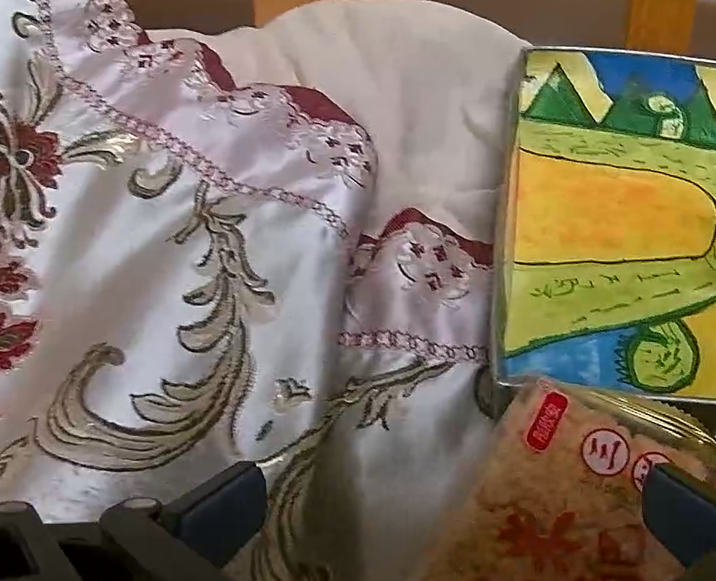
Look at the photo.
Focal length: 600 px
how far away is the spot at [196, 435] from the camera in this shot
A: 104mm
B: 182mm
B: 182mm
what is distance of the spot at [339, 122] to the camera
A: 82mm
B: 157mm
C: 302mm
D: 43mm
C: 302mm
How much distance separates the camera from the spot at [428, 21]?
A: 225mm
B: 342mm
B: 342mm
Compute the depth of the spot at [535, 493] in camera coordinates.
A: 161mm
B: 86mm
A: 161mm
Need the farther of the spot at [97, 249] and the spot at [61, 501] from the camera.
A: the spot at [97, 249]
B: the spot at [61, 501]
A: the spot at [97, 249]
Checking: how far is the spot at [544, 226] from my camera right now?
A: 427mm
B: 288mm
B: 288mm
